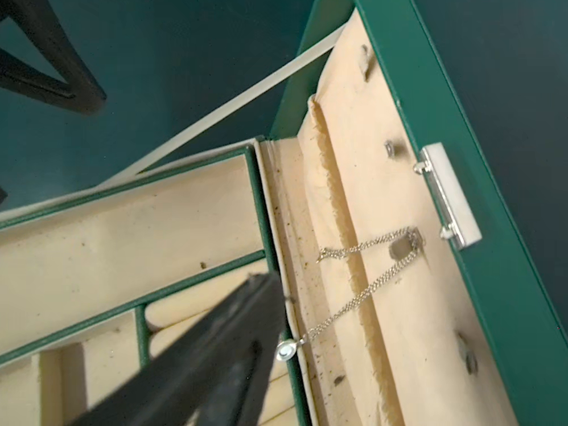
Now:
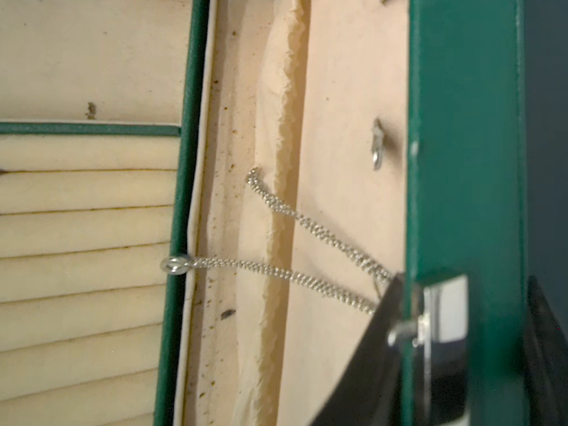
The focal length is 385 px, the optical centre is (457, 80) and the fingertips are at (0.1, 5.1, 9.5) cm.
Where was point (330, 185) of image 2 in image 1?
[374, 215]
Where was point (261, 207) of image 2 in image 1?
[337, 266]
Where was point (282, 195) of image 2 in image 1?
[348, 245]
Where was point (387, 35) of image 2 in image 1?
[375, 95]
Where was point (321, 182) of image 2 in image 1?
[369, 218]
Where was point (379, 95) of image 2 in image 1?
[383, 132]
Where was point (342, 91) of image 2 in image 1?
[362, 151]
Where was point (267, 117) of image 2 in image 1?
[320, 206]
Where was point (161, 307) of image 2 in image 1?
[290, 391]
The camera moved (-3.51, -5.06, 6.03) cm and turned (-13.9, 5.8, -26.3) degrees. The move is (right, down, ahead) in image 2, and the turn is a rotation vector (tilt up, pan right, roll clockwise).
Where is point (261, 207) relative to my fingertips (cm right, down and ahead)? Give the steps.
Match in image 1: (337, 266)
Lens distortion: small
Corrected for the turn = (337, 266) rotated by (13.9, -5.8, 26.3) degrees = (254, 92)
Disparity in y = 92 - 207 = -115 px
Pixels from centre = 92 - 80 = 12 px
Depth = (focal length × move down - pixels from centre × move ahead) / disparity = (385 × (-5.06) - 12 × 6.03) / (-115) = (-1948.1 - 72.36) / (-115) = -2020.46 / (-115) = 17.6 cm
Right of the camera ≈ -9.1 cm
Down from the camera ≈ 5.5 cm
Offset = (right, down, depth) - fingertips = (-9.1, 5.5, 17.6) - (0.1, 5.1, 9.5) = (-9.2, 0.4, 8.1) cm
Between the fingers? no
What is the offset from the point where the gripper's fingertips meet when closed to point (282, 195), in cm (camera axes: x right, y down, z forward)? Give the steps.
Match in image 1: (348, 245)
Lens distortion: small
Corrected for the turn = (348, 245) rotated by (13.9, -5.8, 26.3) degrees = (272, 79)
Disparity in y = 79 - 195 = -116 px
Pixels from centre = 79 - 80 = -1 px
Depth = (focal length × move down - pixels from centre × move ahead) / disparity = (385 × (-5.06) - (-1) × 6.03) / (-116) = (-1948.1 - (-6.03)) / (-116) = -1942.07 / (-116) = 16.7 cm
Right of the camera ≈ -7.7 cm
Down from the camera ≈ 4.7 cm
Offset = (right, down, depth) - fingertips = (-7.7, 4.7, 16.7) - (0.1, 5.1, 9.5) = (-7.8, -0.4, 7.2) cm
Between the fingers? no
